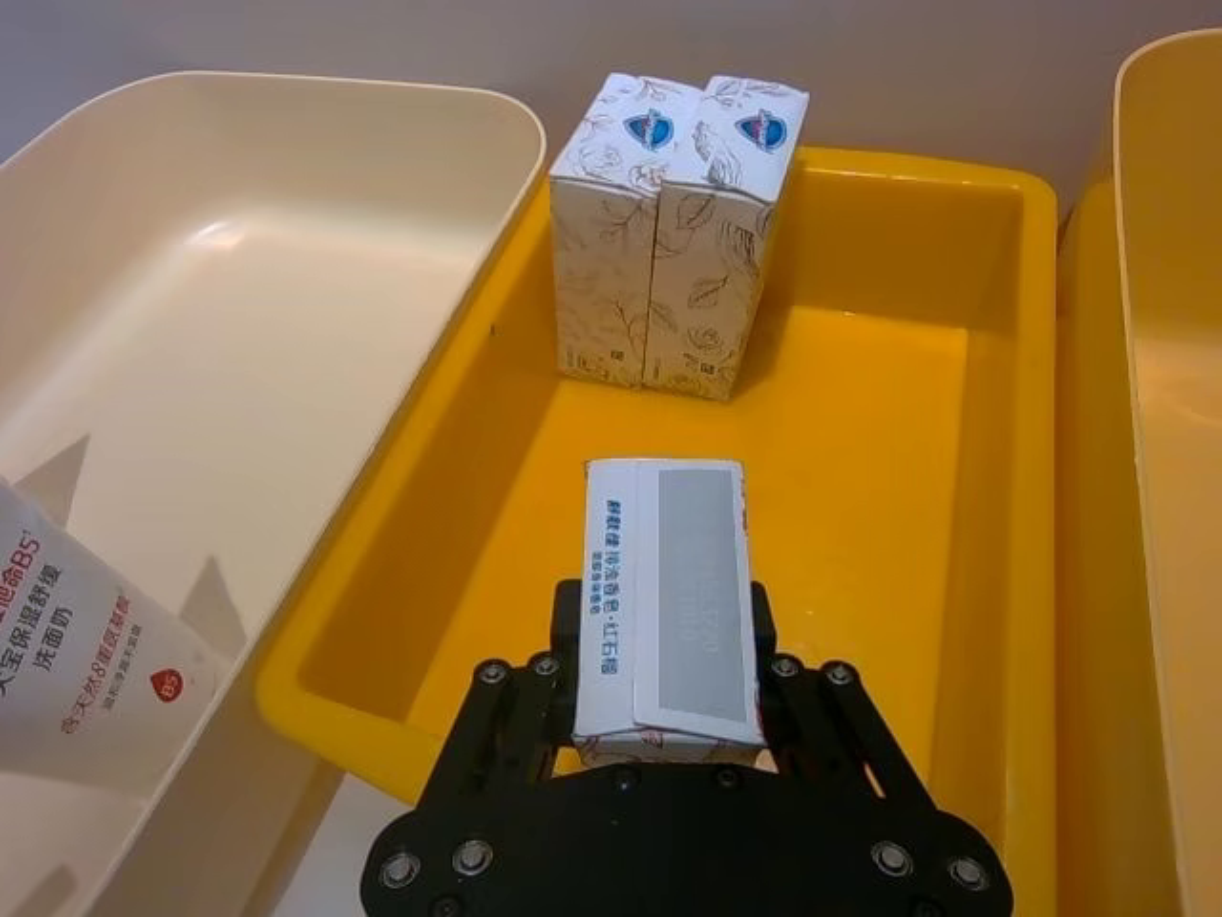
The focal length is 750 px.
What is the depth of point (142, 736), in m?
0.205
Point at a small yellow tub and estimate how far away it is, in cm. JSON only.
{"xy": [888, 415], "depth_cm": 28.9}
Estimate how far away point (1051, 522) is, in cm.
18.4
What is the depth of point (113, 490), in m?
0.317
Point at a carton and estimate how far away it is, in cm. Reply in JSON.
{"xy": [722, 182], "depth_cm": 22.0}
